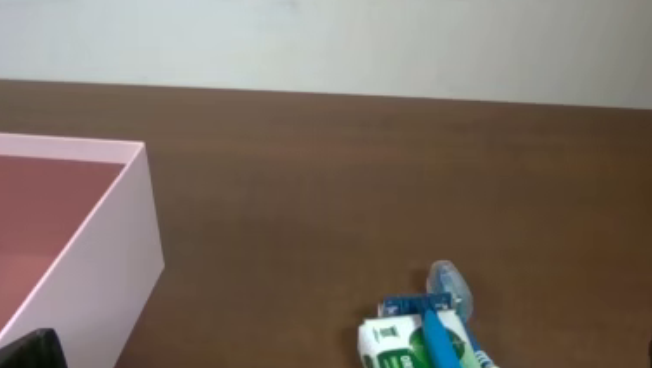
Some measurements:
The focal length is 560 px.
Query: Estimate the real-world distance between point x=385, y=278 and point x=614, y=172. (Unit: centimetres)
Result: 26.0 centimetres.
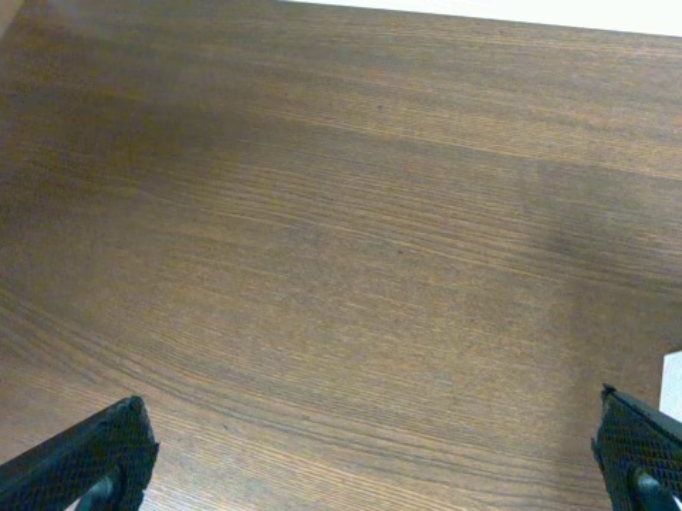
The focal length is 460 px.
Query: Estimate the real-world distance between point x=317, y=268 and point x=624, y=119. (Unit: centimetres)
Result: 29.5 centimetres.
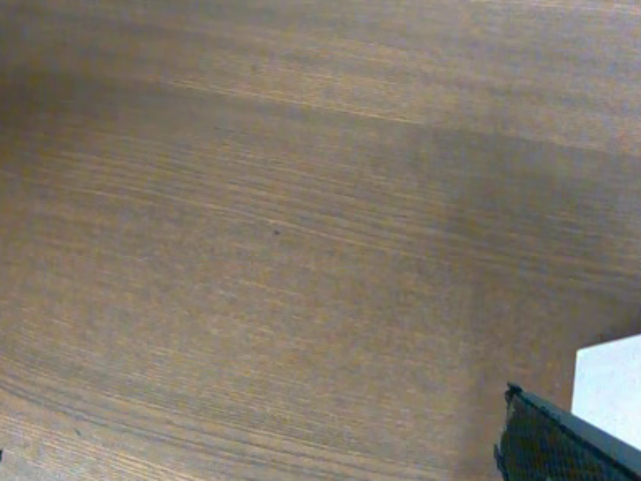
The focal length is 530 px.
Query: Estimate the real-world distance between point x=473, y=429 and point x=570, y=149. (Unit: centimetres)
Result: 21.1 centimetres.
